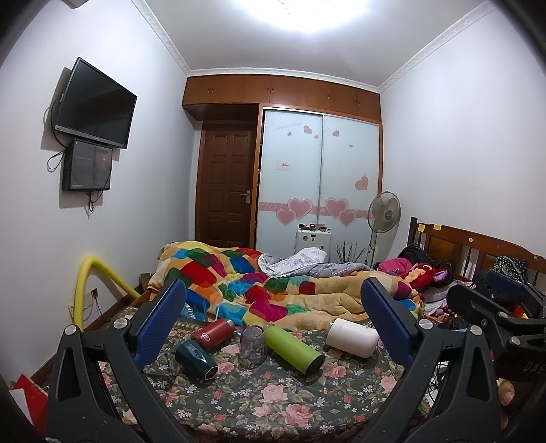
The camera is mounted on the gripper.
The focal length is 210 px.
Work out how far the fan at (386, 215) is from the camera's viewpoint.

190.9 cm.

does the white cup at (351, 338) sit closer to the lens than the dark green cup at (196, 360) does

No.

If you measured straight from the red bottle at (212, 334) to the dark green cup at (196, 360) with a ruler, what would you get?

11.0 cm.

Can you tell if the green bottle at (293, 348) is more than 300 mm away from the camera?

Yes.

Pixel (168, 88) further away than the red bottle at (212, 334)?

Yes.

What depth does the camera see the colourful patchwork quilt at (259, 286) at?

97.1 cm.

